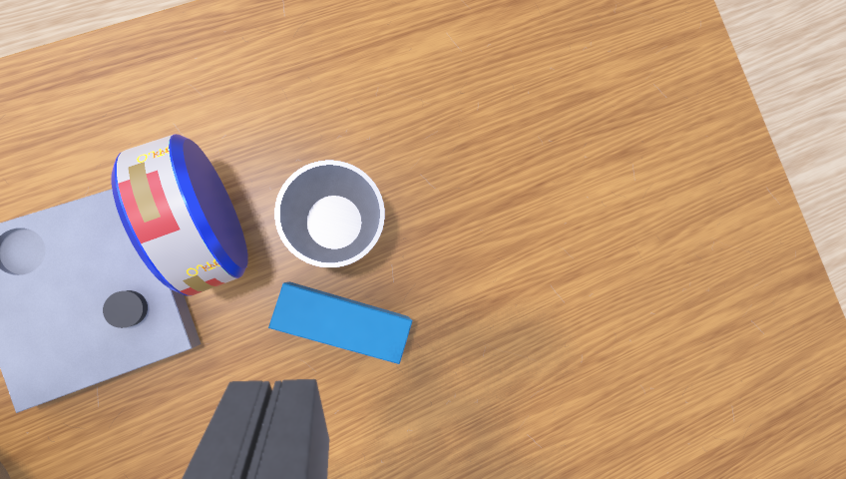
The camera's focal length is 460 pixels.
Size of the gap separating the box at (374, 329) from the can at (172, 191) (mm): 23
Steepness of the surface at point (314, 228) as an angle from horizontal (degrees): 1
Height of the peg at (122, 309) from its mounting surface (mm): 6
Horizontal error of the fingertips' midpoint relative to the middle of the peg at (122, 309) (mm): 119
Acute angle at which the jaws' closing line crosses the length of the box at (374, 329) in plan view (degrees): 18
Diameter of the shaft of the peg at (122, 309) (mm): 21
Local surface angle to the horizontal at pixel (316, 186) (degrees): 74
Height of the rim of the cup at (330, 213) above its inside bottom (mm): 49
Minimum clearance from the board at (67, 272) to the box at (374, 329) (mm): 48
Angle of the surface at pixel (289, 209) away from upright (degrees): 8
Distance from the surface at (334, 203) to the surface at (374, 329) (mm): 89
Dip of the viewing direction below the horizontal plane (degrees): 81
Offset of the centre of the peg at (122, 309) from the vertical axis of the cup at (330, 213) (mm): 131
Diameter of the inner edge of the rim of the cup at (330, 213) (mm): 56
